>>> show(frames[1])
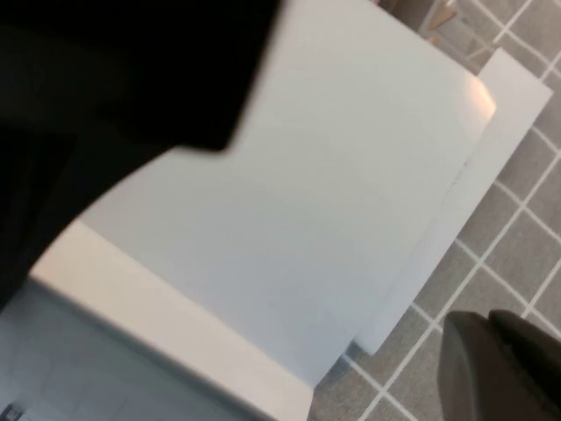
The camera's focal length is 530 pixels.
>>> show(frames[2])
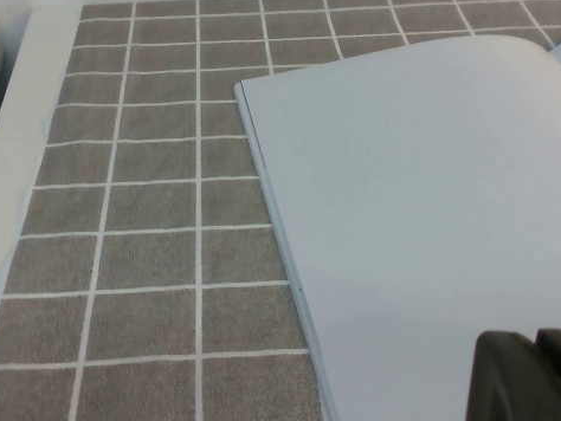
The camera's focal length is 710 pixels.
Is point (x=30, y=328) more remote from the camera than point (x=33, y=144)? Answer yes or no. no
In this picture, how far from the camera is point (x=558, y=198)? 36.5 centimetres
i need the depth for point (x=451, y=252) 33.8 centimetres
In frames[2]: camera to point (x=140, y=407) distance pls 27.2 centimetres
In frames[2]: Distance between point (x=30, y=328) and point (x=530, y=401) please 25.4 centimetres
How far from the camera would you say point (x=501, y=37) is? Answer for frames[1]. 36.3 centimetres
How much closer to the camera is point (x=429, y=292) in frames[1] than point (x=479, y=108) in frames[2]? 11.8 centimetres
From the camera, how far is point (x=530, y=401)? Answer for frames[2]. 8.9 centimetres
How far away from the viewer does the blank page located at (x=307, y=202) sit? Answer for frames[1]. 29.1 centimetres
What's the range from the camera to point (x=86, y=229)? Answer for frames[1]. 27.8 centimetres
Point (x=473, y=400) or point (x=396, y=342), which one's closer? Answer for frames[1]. point (x=473, y=400)
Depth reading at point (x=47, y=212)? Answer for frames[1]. 8.2 centimetres
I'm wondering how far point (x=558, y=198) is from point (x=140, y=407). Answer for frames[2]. 22.8 centimetres
